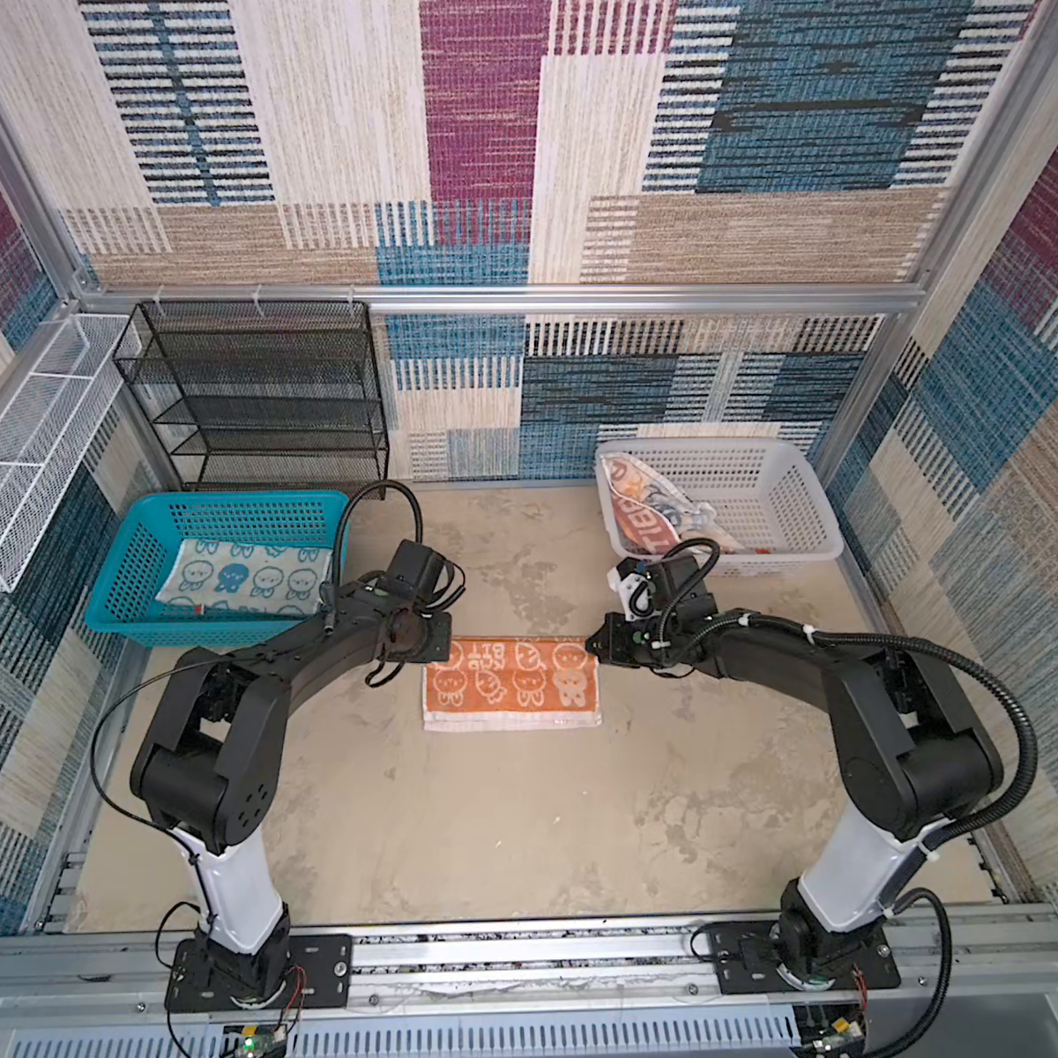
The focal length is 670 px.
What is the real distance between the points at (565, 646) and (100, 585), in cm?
68.1
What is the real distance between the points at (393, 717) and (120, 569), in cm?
47.0
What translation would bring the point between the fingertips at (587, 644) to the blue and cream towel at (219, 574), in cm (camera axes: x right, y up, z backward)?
-57.8, 9.7, -12.2
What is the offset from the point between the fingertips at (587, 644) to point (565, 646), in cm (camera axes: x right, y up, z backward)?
-3.2, -0.3, -0.1
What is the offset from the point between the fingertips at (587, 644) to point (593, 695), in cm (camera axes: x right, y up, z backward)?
0.7, -7.1, 0.9
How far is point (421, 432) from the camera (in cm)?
117.8
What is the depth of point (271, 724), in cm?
49.6
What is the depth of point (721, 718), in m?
0.931
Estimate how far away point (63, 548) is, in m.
0.927
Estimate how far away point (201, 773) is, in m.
0.493
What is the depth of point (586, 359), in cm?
107.8
